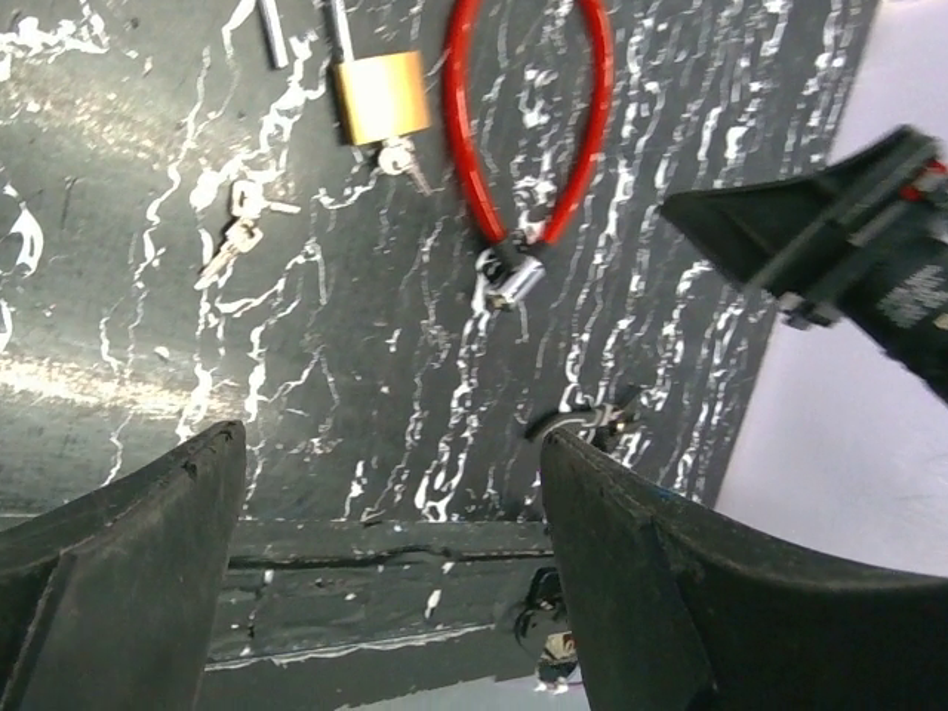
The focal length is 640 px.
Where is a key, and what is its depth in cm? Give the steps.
Location: (243, 236)
Opposite edges: (198, 279), (254, 224)
Size in pixels = √((254 − 198)² + (279 − 224)²) = 78 px
Physical size ≈ 4.3 cm
Distance = focal length × physical size ÷ size in pixels = 640 × 4.3 ÷ 78 = 35.3 cm
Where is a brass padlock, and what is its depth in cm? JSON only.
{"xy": [378, 80], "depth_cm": 36.6}
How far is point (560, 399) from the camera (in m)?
0.572
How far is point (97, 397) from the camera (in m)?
0.330
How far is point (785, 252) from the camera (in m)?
0.320
